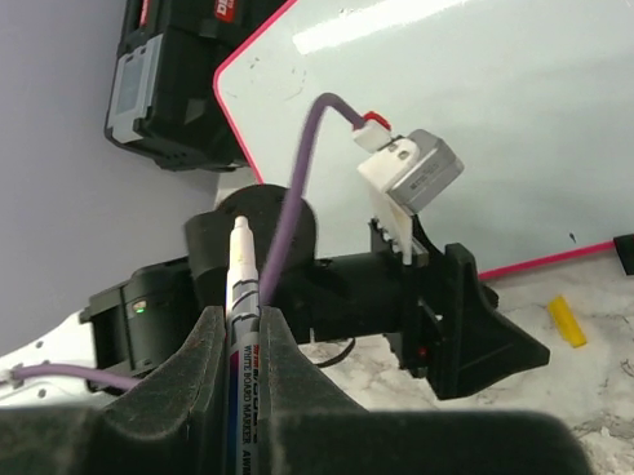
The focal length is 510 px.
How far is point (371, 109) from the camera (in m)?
0.449
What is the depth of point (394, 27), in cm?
40.7
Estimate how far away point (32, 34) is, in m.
0.712
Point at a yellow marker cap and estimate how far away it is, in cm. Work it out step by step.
Pixel: (568, 327)
Opposite edges: (553, 300), (579, 346)
Size in the image = √((579 − 553)² + (346 − 300)²) = 53 px
True size ≈ 4.0 cm
Distance = focal length × true size / size in the image = 510 × 4.0 / 53 = 38.5 cm
